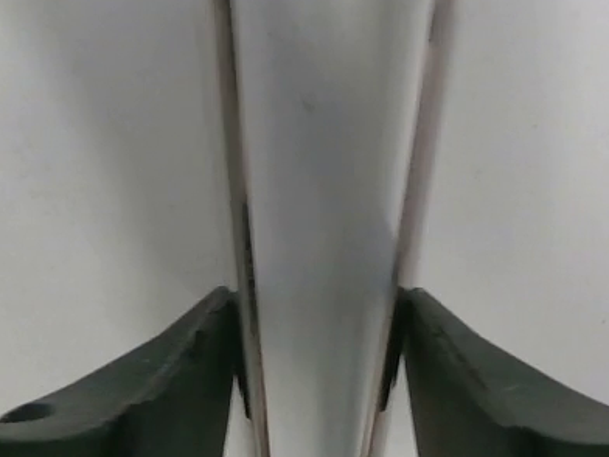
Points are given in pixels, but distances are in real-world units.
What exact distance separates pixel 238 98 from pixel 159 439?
8.0 centimetres

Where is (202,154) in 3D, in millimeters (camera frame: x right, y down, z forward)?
(-24, -17, 142)

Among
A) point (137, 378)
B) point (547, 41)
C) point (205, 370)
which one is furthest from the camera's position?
point (547, 41)

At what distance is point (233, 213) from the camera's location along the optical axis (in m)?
0.146

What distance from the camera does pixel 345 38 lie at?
134mm

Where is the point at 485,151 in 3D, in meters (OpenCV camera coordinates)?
(0.042, -0.018, 0.140)

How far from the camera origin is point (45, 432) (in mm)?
64

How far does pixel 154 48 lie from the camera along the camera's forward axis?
13.6 cm

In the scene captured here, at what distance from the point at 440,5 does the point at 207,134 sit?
0.194ft

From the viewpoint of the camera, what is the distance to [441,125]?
5.45 inches

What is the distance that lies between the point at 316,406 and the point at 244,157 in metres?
0.068

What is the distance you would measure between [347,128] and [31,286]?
8.7cm

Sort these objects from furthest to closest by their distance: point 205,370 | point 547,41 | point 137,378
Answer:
point 547,41, point 205,370, point 137,378

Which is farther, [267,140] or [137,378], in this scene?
[267,140]

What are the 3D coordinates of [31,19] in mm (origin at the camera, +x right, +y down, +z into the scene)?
(-60, -46, 135)

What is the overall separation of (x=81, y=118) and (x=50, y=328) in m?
0.054

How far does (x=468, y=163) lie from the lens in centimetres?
14.1

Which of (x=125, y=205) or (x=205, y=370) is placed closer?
(x=205, y=370)

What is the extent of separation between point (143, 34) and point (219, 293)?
0.060m

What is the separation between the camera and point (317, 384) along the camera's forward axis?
0.158 meters

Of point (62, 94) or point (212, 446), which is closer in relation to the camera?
point (212, 446)

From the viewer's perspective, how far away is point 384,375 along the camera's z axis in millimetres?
157

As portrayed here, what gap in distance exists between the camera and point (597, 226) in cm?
14.4
